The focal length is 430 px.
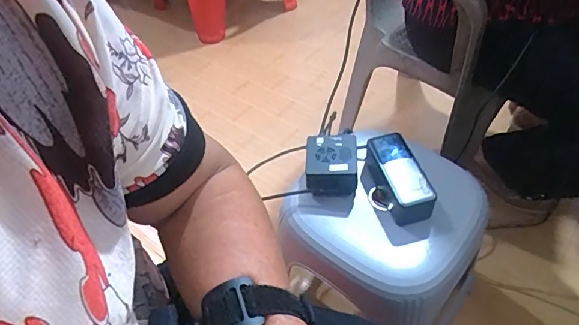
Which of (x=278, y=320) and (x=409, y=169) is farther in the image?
(x=409, y=169)

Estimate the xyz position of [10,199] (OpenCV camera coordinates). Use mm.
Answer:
(-108, 14, 167)

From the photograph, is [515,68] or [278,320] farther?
[515,68]

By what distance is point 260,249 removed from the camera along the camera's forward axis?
0.881 feet

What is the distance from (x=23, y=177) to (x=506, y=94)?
74.8cm

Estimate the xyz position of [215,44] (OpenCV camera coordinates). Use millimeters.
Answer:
(-235, -379, 1381)

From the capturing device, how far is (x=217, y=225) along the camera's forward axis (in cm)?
27.6

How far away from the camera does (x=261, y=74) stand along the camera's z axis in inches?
53.23

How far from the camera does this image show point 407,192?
583mm

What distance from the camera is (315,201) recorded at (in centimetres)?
61.5

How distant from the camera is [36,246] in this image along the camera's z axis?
0.17 metres

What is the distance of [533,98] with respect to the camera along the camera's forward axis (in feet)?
2.33

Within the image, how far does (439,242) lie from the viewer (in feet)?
1.87

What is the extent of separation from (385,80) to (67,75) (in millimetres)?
1104

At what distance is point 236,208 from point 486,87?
0.60m

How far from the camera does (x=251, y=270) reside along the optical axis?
10.02 inches

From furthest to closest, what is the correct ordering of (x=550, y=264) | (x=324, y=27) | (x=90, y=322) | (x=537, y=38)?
(x=324, y=27)
(x=550, y=264)
(x=537, y=38)
(x=90, y=322)

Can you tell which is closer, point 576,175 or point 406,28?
point 576,175

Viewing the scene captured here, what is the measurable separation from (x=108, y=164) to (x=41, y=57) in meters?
0.05

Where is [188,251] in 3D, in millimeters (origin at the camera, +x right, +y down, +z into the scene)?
(-65, 58, 280)

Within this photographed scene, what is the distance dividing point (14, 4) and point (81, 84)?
37 millimetres

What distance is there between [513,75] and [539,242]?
0.41 metres

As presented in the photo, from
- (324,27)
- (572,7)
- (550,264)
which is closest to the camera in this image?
(572,7)
